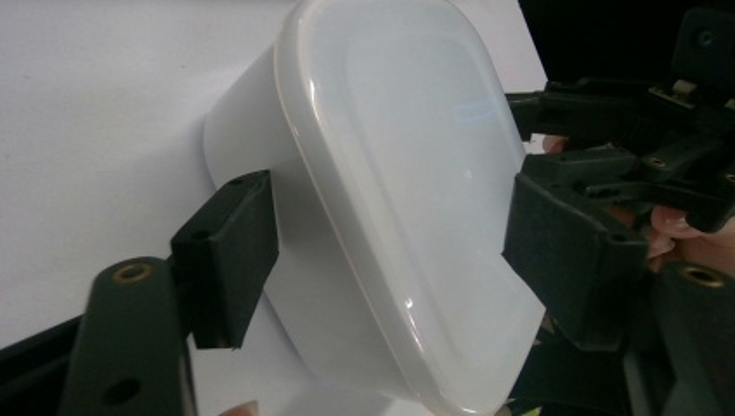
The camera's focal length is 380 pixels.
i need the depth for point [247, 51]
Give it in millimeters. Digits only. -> 151
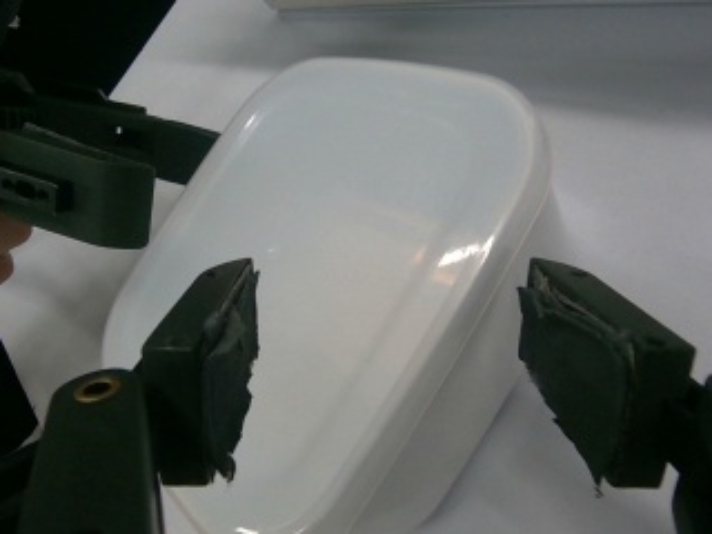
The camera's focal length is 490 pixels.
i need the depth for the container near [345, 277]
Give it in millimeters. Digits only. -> 113
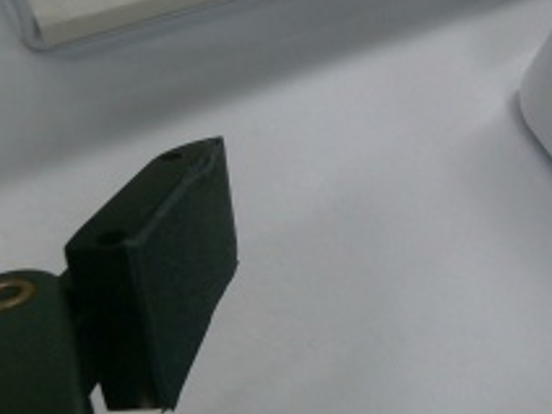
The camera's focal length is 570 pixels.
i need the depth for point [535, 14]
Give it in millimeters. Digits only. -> 254
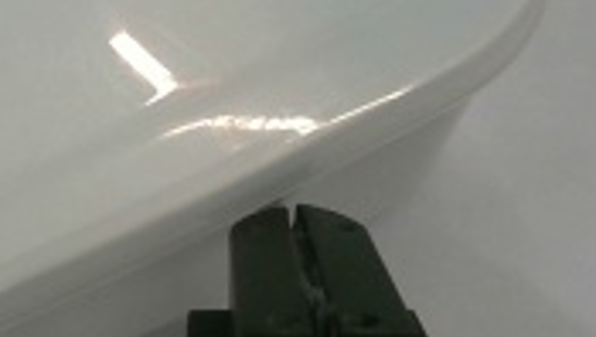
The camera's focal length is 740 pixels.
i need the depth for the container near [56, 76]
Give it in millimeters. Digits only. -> 161
